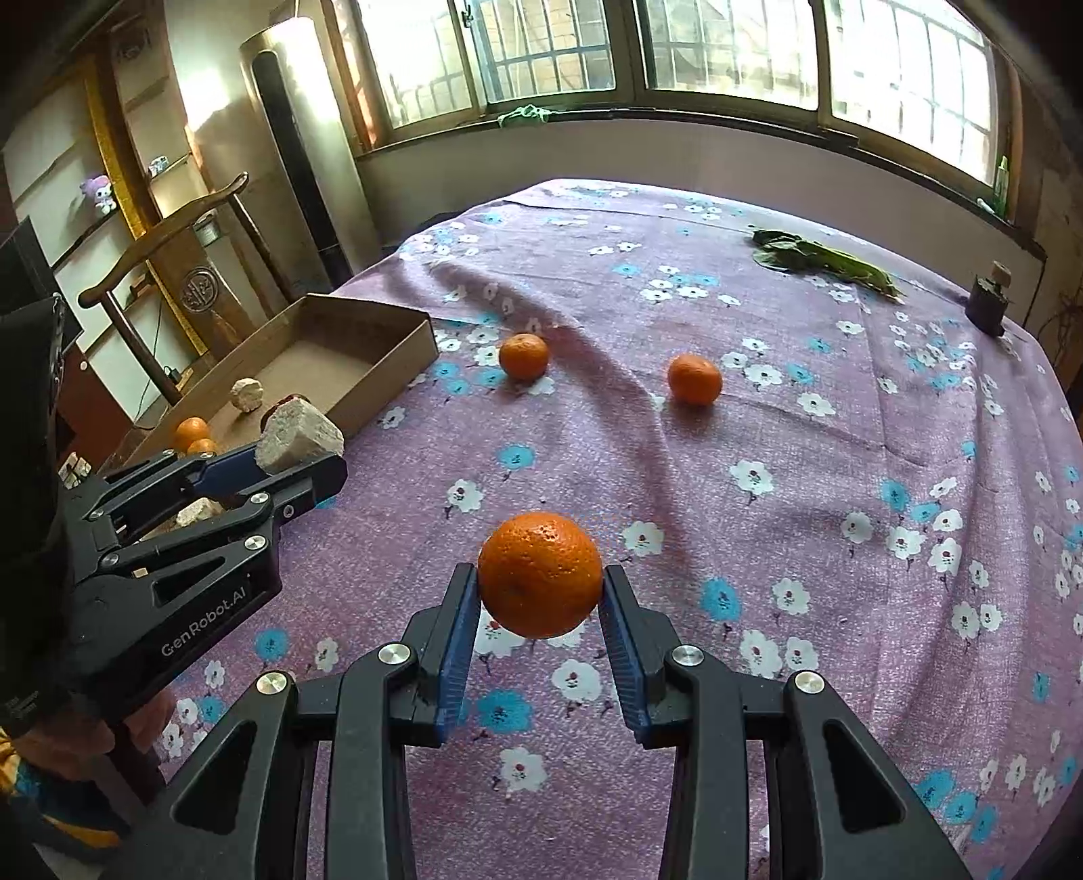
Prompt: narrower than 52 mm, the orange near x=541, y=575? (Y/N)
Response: Y

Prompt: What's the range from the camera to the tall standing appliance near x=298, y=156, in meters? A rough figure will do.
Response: Looks like 1.20 m.

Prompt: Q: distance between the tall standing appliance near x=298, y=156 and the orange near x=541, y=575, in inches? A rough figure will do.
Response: Just about 80 in.

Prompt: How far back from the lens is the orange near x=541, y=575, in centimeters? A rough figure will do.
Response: Estimated at 10 cm.

